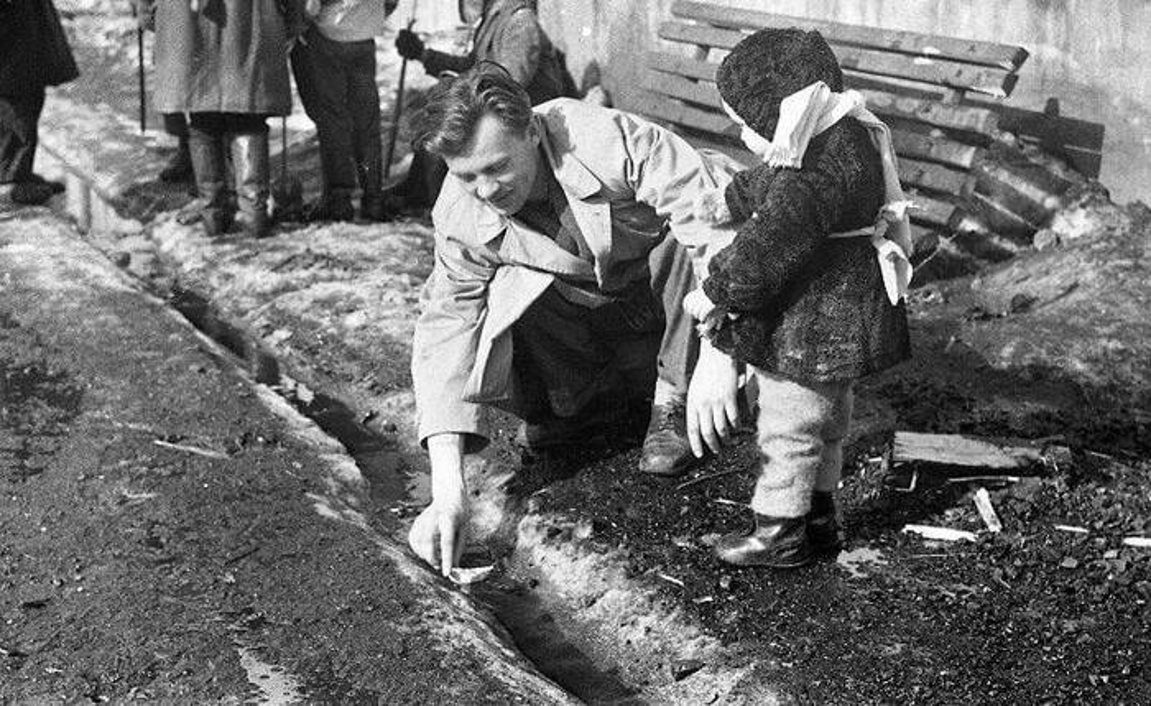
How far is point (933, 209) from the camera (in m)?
6.82
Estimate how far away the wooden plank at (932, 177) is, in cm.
686.7
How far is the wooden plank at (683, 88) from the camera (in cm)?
818.8
